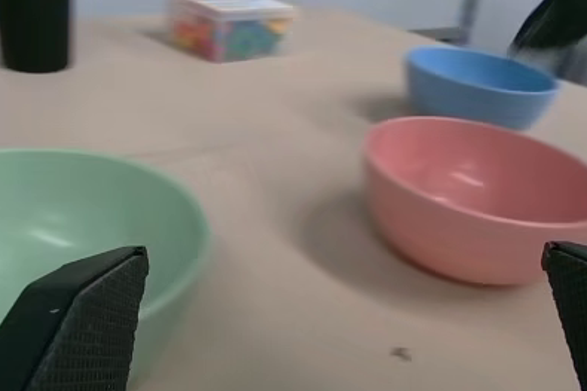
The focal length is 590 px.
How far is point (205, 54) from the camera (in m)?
0.628
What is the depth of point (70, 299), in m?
0.073
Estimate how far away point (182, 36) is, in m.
0.652
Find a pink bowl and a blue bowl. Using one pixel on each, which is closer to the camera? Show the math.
Pink bowl: pixel (468, 196), depth ≈ 37.1 cm
Blue bowl: pixel (459, 83), depth ≈ 44.7 cm
Comparison: 37.1 < 44.7
Closer: pink bowl
